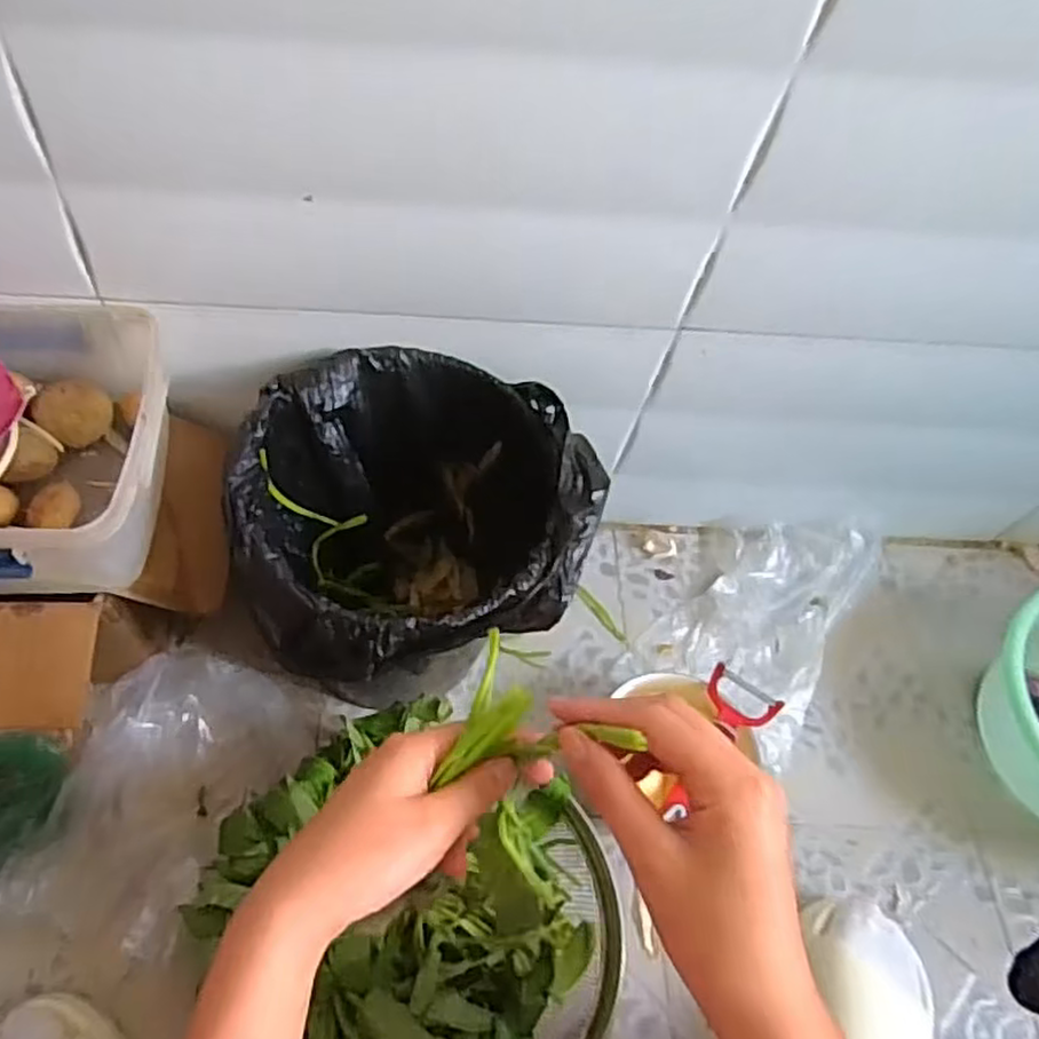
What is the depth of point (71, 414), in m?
0.609
